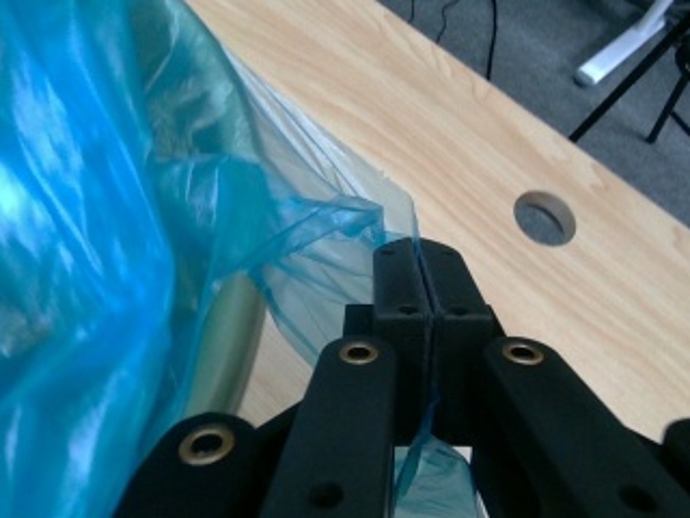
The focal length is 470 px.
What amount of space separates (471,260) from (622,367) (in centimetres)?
12.0

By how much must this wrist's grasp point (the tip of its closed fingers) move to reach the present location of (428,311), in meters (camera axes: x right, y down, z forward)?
(0.001, 0.003, -0.031)

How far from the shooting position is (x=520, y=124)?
1.287ft

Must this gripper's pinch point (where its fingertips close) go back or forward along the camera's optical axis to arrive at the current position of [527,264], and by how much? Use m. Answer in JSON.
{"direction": "forward", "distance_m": 0.216}

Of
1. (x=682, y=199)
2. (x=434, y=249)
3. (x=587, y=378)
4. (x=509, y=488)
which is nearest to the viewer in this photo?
(x=509, y=488)

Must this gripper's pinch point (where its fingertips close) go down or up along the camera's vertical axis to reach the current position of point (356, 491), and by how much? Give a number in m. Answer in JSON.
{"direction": "down", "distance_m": 0.017}

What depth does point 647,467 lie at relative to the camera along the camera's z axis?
48 millimetres

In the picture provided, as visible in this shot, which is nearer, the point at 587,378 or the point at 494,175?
the point at 587,378

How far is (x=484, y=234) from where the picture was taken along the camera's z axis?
33.6 centimetres

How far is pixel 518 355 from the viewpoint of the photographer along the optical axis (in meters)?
0.072

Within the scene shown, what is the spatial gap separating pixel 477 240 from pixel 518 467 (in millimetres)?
283

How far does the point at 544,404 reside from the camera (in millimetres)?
59

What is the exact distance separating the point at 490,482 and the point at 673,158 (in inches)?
59.50

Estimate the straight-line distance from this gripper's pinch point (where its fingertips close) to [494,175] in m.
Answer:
0.281

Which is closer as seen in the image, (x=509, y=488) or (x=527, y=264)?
(x=509, y=488)

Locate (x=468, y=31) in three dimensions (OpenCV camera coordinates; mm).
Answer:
(377, -690, 1398)

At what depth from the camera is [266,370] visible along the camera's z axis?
10.79 inches

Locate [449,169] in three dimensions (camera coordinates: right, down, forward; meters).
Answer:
(0.081, -0.070, 0.360)

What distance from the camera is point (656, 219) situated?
0.362m

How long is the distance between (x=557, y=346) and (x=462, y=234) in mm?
99

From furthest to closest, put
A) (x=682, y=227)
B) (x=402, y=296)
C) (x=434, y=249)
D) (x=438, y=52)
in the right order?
(x=438, y=52), (x=682, y=227), (x=434, y=249), (x=402, y=296)

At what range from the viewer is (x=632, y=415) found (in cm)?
28.5

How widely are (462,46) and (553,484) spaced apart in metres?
1.505

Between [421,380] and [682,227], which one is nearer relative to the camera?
[421,380]

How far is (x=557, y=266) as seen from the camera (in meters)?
0.330

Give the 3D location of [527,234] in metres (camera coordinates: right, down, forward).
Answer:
(0.135, -0.018, 0.341)
